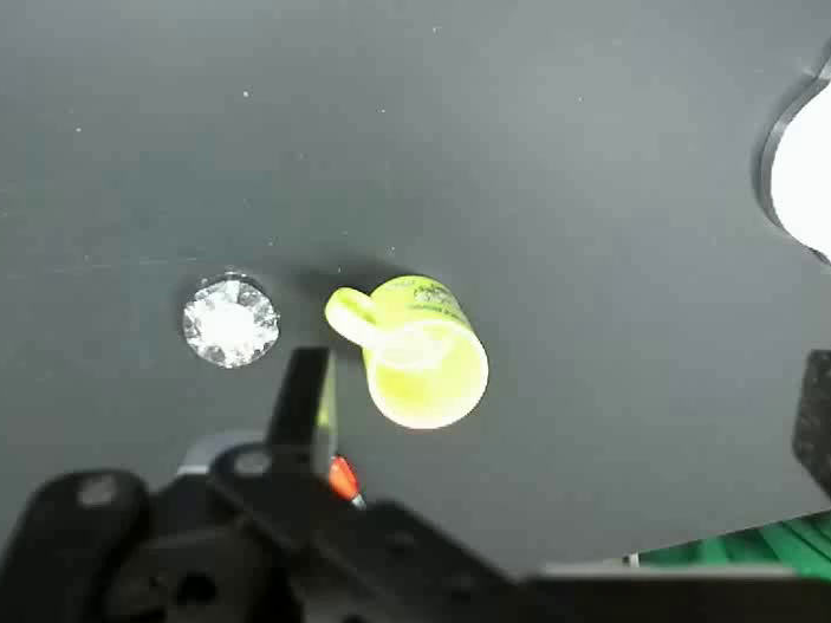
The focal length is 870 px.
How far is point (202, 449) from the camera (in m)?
0.71
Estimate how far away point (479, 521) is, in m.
0.79
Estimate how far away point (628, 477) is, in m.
0.80
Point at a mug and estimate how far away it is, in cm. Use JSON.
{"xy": [428, 369], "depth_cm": 66.2}
